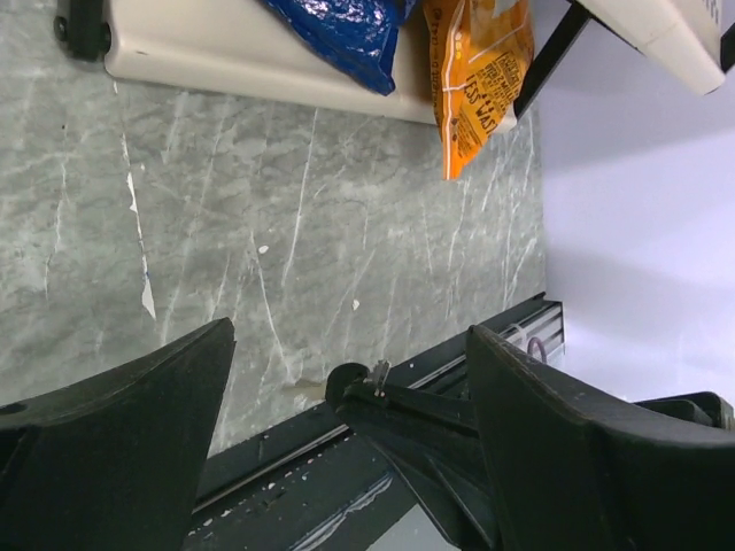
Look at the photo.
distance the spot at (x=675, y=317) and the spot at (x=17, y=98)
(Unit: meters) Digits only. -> 0.761
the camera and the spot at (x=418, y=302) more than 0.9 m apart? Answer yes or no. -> No.
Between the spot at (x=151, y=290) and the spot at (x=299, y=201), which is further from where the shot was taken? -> spot at (x=299, y=201)
